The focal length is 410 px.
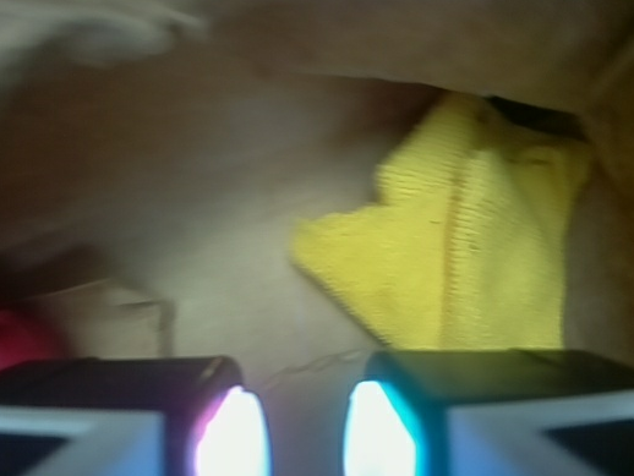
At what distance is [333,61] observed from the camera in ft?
0.356

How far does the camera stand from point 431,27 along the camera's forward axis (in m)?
0.090

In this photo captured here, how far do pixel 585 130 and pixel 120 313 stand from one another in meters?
0.166

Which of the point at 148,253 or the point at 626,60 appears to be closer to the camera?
the point at 626,60

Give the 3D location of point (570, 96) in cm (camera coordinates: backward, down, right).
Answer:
(-10.3, -3.6, 6.5)

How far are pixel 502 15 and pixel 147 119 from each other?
3.90 inches

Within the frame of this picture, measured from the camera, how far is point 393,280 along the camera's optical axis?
13.6cm

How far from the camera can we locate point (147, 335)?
0.140 metres

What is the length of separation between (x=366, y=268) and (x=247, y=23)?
0.274 feet

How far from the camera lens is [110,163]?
0.422 feet

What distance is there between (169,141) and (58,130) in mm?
36

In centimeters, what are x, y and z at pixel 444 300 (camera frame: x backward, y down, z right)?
(-12.4, 1.9, 3.9)

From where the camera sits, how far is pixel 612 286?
152 mm

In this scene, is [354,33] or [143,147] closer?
[354,33]

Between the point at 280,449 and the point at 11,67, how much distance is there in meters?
0.136

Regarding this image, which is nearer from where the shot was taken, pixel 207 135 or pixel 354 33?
pixel 354 33

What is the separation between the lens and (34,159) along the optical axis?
0.109 m

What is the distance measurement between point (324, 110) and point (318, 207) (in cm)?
3.6

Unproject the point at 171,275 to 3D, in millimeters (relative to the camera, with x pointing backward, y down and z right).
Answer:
(-148, 14, -54)

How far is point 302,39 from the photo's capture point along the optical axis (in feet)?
0.326

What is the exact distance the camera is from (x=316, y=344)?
0.149 m
